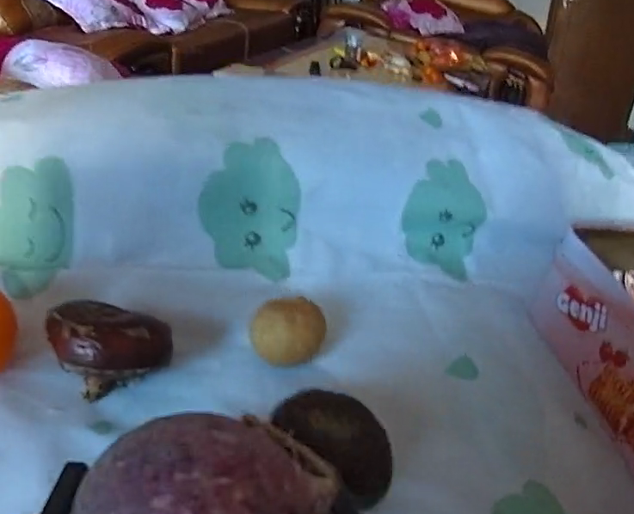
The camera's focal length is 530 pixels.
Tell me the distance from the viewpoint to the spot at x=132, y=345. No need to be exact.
~6 in

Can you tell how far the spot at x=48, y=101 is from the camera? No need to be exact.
~9 in

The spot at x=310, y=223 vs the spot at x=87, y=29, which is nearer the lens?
the spot at x=310, y=223

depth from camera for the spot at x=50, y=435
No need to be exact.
~6 in

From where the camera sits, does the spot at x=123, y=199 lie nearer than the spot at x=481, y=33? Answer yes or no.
yes

